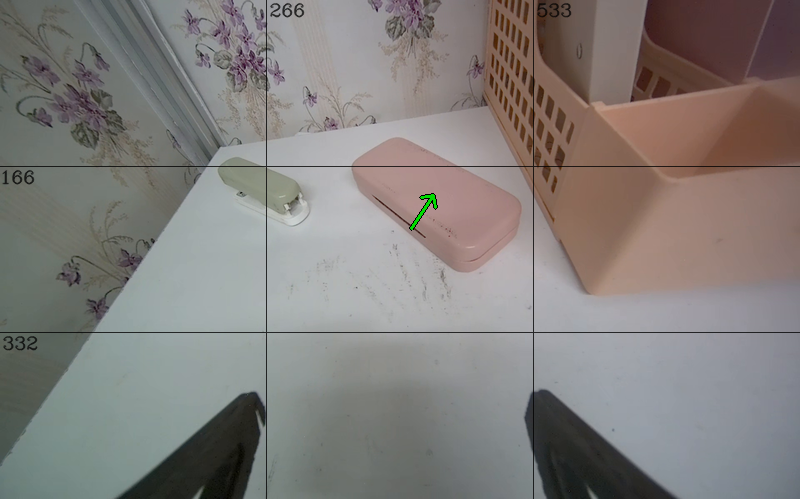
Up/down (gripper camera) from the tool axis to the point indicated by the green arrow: up
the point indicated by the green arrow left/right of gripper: right
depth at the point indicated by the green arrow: 9.2 inches
